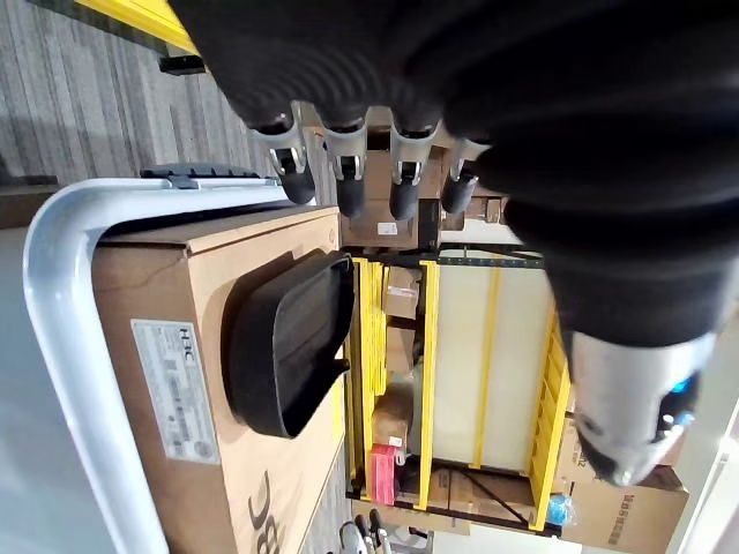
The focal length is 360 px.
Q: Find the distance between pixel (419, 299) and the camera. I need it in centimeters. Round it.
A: Approximately 164 centimetres
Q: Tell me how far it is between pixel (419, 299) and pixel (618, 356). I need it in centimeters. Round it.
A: Approximately 153 centimetres
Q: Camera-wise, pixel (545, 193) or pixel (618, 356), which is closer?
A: Pixel (545, 193)
